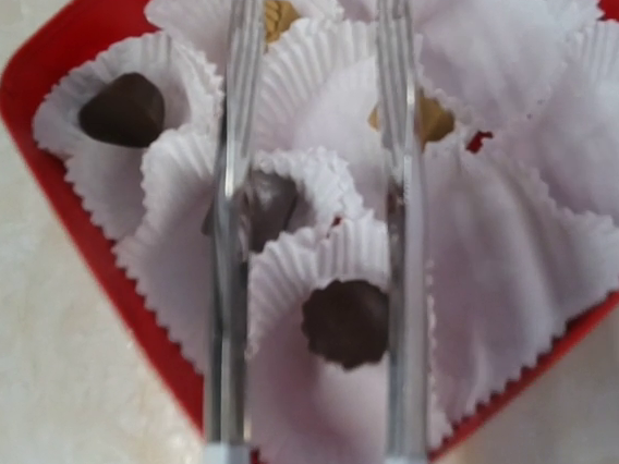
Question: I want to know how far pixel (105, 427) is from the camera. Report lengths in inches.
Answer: 7.7 inches.

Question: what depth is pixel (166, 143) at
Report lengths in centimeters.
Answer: 18.7 centimeters.

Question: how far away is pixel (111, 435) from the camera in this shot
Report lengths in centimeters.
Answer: 19.3 centimeters.

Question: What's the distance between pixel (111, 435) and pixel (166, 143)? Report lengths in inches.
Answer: 4.3 inches.

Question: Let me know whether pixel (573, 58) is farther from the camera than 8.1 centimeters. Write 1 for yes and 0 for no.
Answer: 1

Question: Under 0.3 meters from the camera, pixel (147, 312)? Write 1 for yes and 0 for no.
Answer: 1

